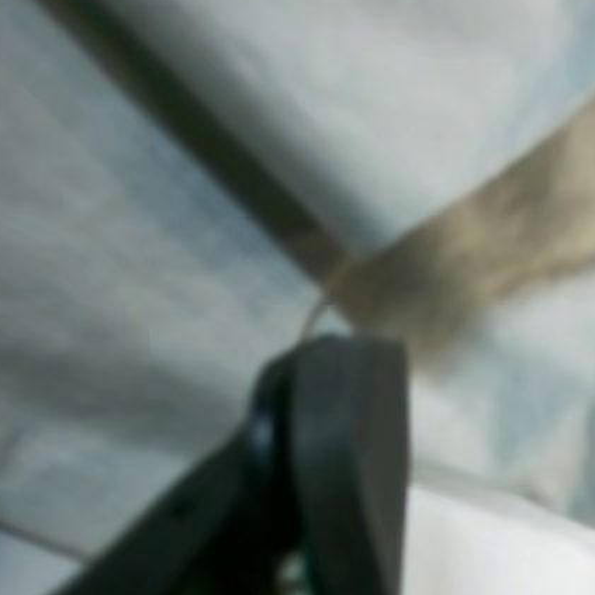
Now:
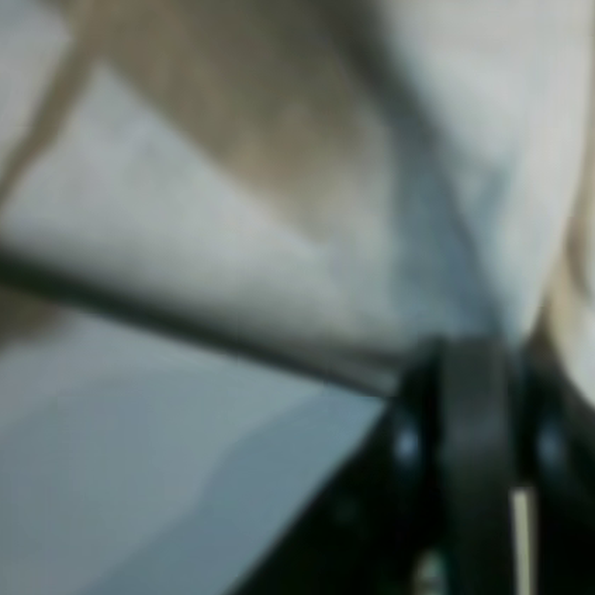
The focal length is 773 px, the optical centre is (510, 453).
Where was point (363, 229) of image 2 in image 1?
[480, 463]
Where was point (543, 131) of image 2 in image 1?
out of view
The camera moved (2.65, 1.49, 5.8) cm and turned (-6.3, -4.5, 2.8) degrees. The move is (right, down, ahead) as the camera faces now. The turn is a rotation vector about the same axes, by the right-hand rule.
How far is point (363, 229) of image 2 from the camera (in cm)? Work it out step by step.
Same point in image 1: (480, 463)
Lens distortion: small
Without the rotation = (480, 463) rotated by (6.3, 4.5, -2.8) degrees = (539, 378)
Disparity in x = 539 - 363 = 176 px
Pixels from centre = 539 - 510 = 29 px
Depth = (focal length · move right - pixels from centre · move ahead) / disparity = (773 · 2.65 - 29 · 5.8) / 176 = (2048.45 - 168.2) / 176 = 1880.25 / 176 = 10.7 cm
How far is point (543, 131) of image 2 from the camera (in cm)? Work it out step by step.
Same point in image 1: out of view, so can't triangulate
Estimated depth ≈ 10.5 cm
